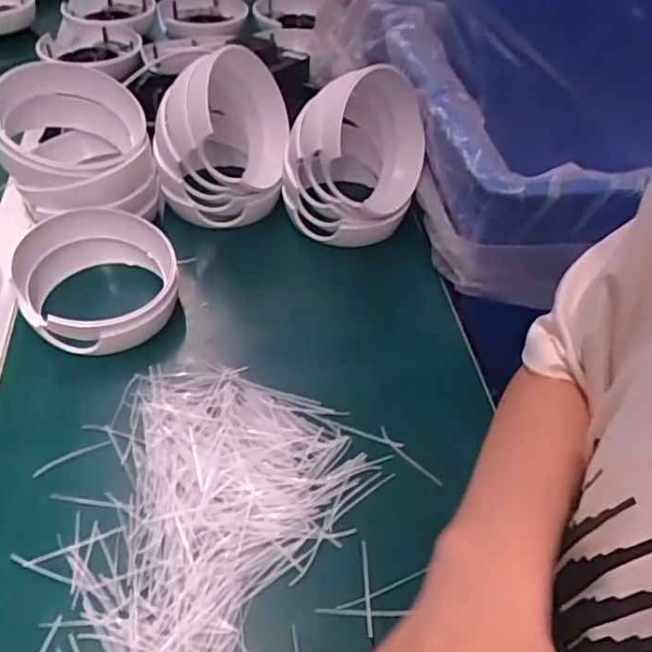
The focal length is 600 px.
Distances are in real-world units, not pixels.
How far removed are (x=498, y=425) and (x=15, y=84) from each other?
0.476 metres

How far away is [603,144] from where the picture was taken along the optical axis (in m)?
0.885

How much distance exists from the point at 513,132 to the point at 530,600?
2.338 ft

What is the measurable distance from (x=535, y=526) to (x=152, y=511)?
216 millimetres

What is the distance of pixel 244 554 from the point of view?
1.124 ft

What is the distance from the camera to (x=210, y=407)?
0.409 metres

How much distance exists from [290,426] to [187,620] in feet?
0.453

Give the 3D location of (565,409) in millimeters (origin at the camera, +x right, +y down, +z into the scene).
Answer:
(131, 46, 336)

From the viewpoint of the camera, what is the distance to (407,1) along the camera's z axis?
0.675m

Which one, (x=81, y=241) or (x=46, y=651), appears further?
(x=81, y=241)

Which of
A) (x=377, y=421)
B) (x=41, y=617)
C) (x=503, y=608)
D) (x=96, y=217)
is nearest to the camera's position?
(x=503, y=608)

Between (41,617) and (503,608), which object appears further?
(41,617)

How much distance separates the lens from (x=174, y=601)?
32.1 centimetres

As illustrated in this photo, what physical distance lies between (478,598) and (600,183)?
12.47 inches

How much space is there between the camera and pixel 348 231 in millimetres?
535

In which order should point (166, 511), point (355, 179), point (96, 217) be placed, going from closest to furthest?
point (166, 511) → point (96, 217) → point (355, 179)

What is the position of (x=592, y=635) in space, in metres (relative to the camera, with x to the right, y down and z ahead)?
(0.118, 0.138, 0.268)

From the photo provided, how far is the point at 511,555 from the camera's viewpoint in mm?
262

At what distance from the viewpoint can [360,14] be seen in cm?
71.0

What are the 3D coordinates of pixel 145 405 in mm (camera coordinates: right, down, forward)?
(-124, 54, 409)

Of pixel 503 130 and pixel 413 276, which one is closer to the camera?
pixel 413 276

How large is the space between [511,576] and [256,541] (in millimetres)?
153

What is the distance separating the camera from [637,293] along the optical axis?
27.4cm
